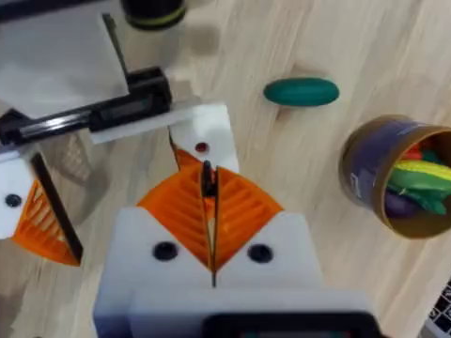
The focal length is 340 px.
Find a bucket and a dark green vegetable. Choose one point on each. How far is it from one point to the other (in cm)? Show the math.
Bucket: at (412, 174), depth: about 38.9 cm
Dark green vegetable: at (302, 91), depth: about 39.8 cm
Offset in the image plane: about 15.5 cm
Depth offset = 39.8 - 38.9 = 0.9 cm
Total distance = sqrt(offset in the image plane^2 + depth offset^2) = sqrt(15.5^2 + 0.9^2) = 15.5 cm
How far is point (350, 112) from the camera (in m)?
0.452
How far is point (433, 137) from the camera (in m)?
0.444
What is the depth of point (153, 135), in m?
0.411
